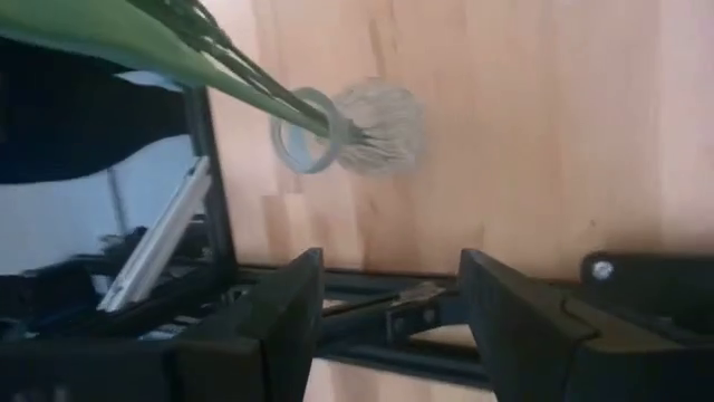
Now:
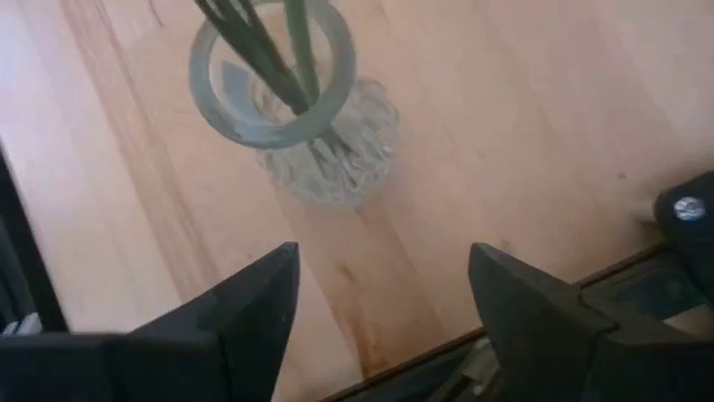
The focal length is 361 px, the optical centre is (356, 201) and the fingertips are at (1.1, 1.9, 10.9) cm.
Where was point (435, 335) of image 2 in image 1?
[414, 265]
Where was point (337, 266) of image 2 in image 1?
[368, 201]
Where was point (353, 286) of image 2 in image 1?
[374, 216]
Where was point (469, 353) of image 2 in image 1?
[418, 284]
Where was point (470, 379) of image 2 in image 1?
[399, 297]
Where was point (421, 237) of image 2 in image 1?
[426, 205]
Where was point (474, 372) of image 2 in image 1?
[405, 295]
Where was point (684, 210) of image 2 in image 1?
[597, 269]
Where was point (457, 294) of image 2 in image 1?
[437, 248]
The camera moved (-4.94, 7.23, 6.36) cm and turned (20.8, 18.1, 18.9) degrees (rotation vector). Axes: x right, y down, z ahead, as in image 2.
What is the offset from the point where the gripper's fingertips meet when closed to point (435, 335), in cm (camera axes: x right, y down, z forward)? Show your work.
In image 1: (414, 265)
Lens distortion: small
With the camera's turn undone = (414, 265) rotated by (-20.8, -18.1, -18.9) degrees = (344, 407)
Shift in x = 344 - 435 = -91 px
Pixels from centre = 344 - 356 = -12 px
Depth = (focal length * move right - pixels from centre * move ahead) / shift = (361 * (-4.94) - (-12) * 6.36) / (-91) = (-1783.34 - (-76.32)) / (-91) = -1707.02 / (-91) = 18.8 cm
Right of the camera = (x - centre x) * depth / focal length = (435 - 356) * 18.8 / 361 = 4.1 cm
Down from the camera = (y - centre y) * depth / focal length = (335 - 201) * 18.8 / 361 = 7.0 cm
Offset = (right, down, depth) - fingertips = (4.1, 7.0, 18.8) - (1.1, 1.9, 10.9) = (3.0, 5.1, 7.9) cm
Between the fingers? no
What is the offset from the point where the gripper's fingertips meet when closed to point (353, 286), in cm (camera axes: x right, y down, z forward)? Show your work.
In image 1: (374, 216)
Lens distortion: small
With the camera's turn undone = (374, 216) rotated by (-20.8, -18.1, -18.9) degrees = (283, 370)
Shift in y = 370 - 286 = 84 px
Pixels from centre = 370 - 201 = 169 px
Depth = (focal length * move down - pixels from centre * move ahead) / shift = (361 * 7.23 - 169 * 6.36) / 84 = (2610.03 - 1074.84) / 84 = 1535.19 / 84 = 18.3 cm
Right of the camera = (x - centre x) * depth / focal length = (353 - 356) * 18.3 / 361 = -0.2 cm
Down from the camera = (y - centre y) * depth / focal length = (286 - 201) * 18.3 / 361 = 4.3 cm
Offset = (right, down, depth) - fingertips = (-0.2, 4.3, 18.3) - (1.1, 1.9, 10.9) = (-1.3, 2.4, 7.4) cm
Between the fingers? no
